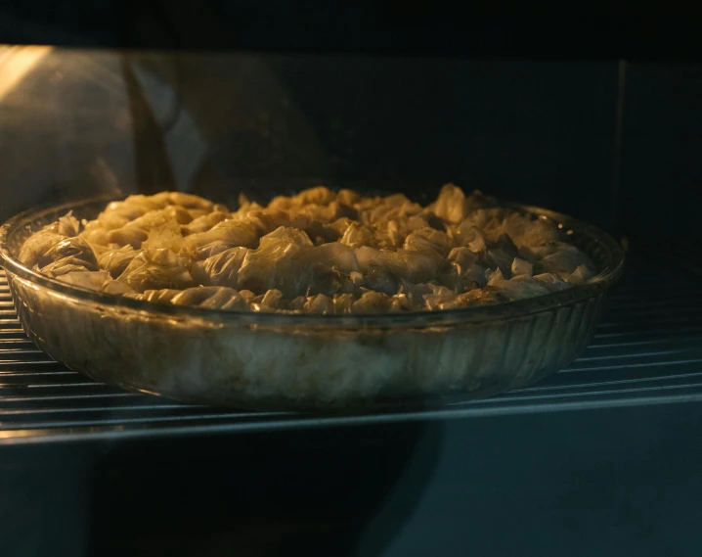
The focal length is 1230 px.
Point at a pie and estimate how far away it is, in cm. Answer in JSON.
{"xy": [313, 251], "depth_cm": 53.4}
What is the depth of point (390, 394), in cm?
47.4
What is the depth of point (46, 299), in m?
0.493
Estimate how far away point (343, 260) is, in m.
0.532
